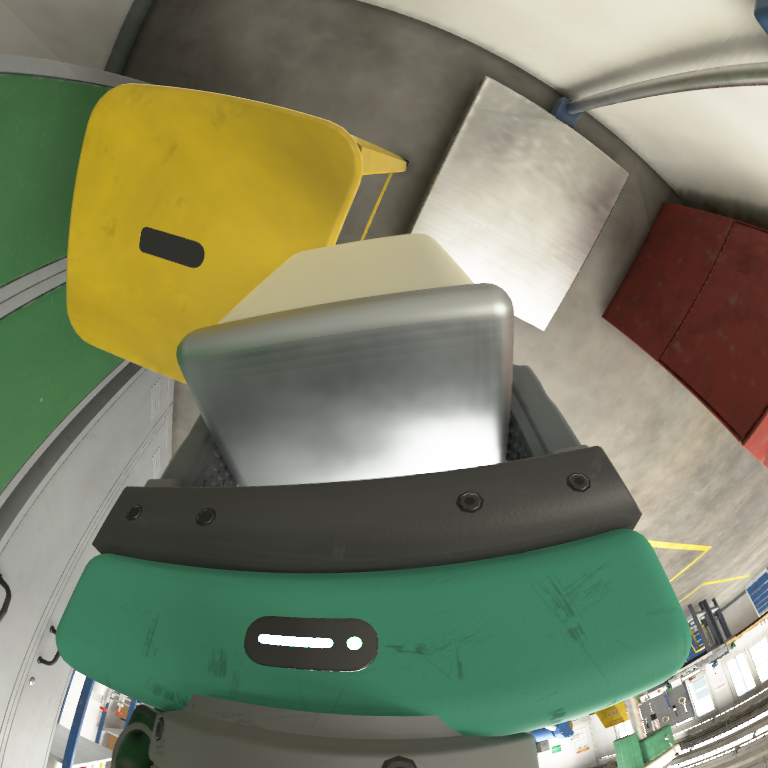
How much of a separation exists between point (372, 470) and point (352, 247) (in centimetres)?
11.0

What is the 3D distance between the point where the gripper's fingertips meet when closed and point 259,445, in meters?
0.065

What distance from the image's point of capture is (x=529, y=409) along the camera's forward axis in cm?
9.6

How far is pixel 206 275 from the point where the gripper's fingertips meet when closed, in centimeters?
20.5

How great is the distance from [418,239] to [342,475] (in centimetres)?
11.3

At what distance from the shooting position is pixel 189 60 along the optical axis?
565mm

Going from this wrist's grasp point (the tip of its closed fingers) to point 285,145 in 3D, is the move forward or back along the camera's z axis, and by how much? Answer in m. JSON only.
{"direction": "forward", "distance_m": 0.066}

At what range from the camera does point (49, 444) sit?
0.436m

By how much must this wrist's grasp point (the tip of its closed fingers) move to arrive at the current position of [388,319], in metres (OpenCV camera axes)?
(0.009, -0.008, -0.071)

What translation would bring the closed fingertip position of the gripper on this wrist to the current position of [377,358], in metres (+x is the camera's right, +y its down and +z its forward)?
(0.006, 0.000, -0.067)

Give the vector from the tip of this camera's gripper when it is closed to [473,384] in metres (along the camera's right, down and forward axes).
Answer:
(0.030, 0.007, -0.063)

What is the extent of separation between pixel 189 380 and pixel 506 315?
8.4cm

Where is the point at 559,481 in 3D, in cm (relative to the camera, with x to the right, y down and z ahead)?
(3.2, 1.8, 5.8)

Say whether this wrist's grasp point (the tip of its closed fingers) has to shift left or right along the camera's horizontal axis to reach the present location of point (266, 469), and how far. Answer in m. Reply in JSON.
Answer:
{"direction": "left", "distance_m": 0.029}

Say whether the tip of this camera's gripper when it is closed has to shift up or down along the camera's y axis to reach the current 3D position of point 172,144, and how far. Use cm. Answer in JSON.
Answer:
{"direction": "up", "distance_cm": 18.7}

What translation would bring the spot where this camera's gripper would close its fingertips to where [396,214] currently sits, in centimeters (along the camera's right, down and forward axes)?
(3.9, -41.9, 67.8)

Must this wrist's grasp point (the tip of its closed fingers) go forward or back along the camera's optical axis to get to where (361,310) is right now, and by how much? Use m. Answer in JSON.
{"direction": "back", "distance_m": 0.070}

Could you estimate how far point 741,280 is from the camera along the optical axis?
1.596 feet

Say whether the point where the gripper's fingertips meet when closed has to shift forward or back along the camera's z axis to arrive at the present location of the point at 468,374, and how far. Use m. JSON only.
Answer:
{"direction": "back", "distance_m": 0.064}

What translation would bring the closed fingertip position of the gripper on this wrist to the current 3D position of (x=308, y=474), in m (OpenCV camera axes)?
(-0.016, 0.034, -0.046)
